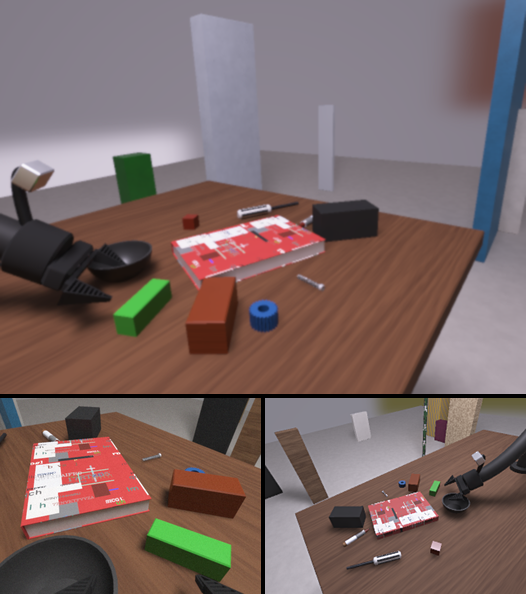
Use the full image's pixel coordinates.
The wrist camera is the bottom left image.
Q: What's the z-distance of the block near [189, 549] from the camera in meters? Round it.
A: 0.16 meters
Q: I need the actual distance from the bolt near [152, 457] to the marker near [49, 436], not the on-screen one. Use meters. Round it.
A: 0.23 meters
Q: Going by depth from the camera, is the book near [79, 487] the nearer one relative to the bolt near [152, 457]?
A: yes
